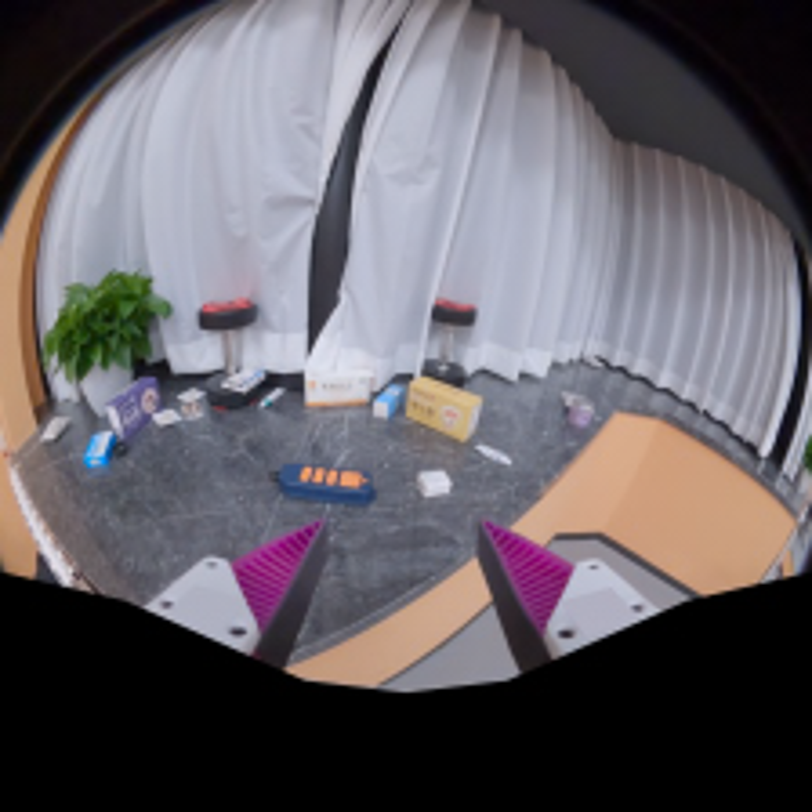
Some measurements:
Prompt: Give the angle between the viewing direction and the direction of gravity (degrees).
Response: 63 deg.

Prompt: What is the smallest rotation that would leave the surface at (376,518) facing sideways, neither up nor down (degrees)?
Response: 90 deg.

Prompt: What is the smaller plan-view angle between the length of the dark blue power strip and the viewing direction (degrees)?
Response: 83 deg.

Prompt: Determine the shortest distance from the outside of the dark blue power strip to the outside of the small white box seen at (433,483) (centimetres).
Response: 9.4 centimeters.

